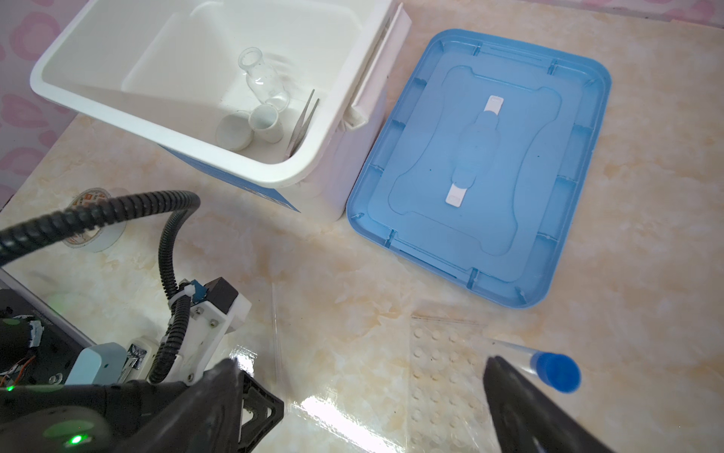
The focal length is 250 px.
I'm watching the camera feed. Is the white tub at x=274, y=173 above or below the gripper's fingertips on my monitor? Above
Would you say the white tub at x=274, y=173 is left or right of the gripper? Left
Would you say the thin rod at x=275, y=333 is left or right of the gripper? Left
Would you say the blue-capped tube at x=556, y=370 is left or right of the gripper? Right
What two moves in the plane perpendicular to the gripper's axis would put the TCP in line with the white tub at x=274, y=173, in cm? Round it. Left 6cm, up 4cm
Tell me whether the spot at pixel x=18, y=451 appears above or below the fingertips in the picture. Below
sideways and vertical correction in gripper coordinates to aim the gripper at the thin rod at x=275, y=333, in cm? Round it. Left 10cm, down 16cm
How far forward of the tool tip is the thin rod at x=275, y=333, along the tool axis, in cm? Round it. 16cm
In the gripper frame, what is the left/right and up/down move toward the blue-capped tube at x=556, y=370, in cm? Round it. Right 10cm, down 3cm
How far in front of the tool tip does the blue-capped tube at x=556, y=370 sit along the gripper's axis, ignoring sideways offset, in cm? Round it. 2cm
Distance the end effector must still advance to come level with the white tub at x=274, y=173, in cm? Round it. 11cm
